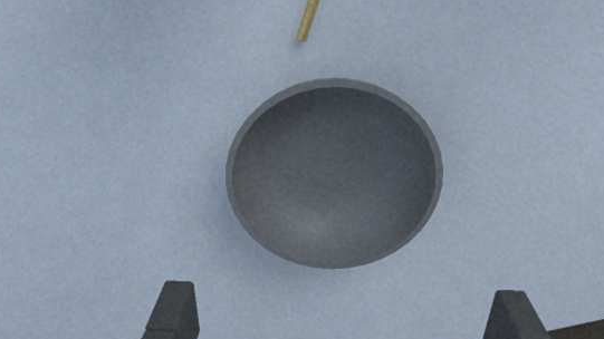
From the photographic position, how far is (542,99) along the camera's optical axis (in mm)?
203

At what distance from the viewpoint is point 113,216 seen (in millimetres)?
241

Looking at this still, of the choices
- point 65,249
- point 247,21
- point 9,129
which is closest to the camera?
point 247,21

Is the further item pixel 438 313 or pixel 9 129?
pixel 438 313

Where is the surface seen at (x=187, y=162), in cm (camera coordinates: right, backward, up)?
(-5.7, -22.4, 0.4)

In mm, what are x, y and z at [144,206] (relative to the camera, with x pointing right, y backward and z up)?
(-82, -237, -19)

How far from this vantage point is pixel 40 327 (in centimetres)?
28.1

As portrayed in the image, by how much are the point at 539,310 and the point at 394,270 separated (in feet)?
0.298

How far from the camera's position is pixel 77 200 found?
0.776ft

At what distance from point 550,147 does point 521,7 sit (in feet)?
0.228

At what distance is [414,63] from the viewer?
7.76 inches

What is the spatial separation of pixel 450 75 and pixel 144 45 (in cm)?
13.5

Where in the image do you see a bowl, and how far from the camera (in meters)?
[334,173], 0.220 meters

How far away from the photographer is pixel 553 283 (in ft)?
0.830

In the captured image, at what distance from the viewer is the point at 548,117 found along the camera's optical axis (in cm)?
20.7

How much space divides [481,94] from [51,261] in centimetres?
24.3

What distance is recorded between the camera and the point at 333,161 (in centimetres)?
21.6
